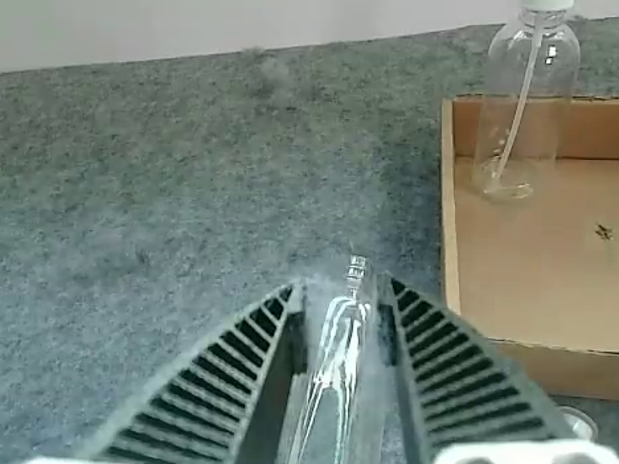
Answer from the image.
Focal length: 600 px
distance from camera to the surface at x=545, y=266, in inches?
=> 11.4in
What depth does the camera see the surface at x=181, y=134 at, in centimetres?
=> 38.3cm
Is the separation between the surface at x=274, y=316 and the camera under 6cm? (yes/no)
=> No
